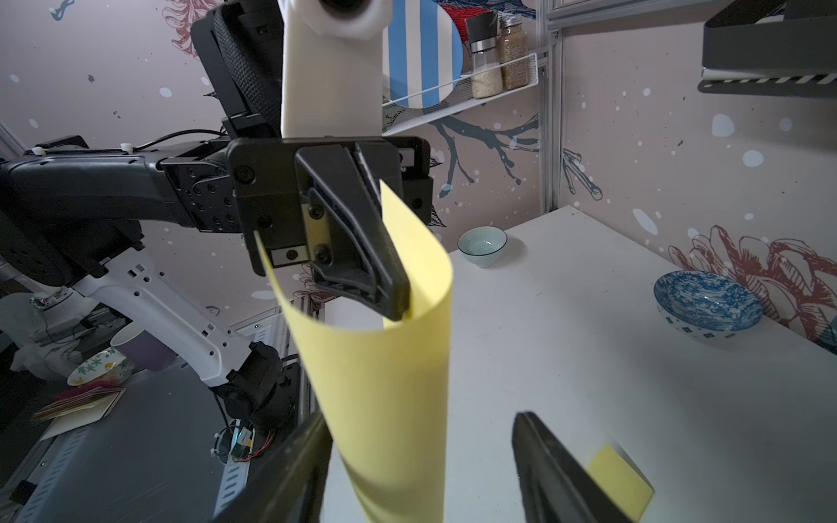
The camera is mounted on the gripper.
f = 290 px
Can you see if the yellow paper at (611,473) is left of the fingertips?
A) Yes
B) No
B)

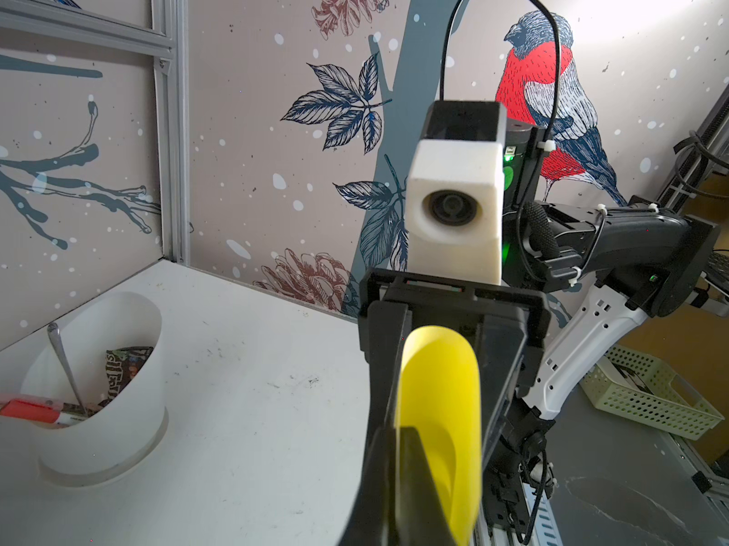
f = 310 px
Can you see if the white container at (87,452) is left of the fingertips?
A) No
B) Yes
B)

